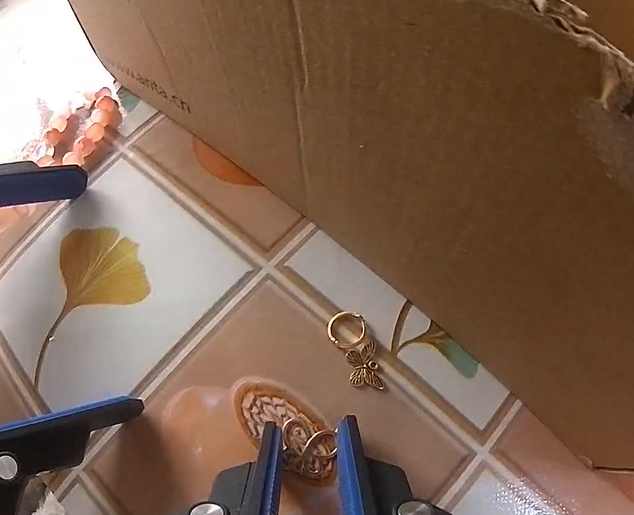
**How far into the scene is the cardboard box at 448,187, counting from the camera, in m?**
0.082

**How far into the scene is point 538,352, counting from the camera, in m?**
0.096

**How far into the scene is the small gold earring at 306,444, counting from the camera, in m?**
0.121

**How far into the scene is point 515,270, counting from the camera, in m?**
0.083

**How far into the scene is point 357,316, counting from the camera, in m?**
0.138

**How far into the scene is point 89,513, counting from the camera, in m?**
0.109

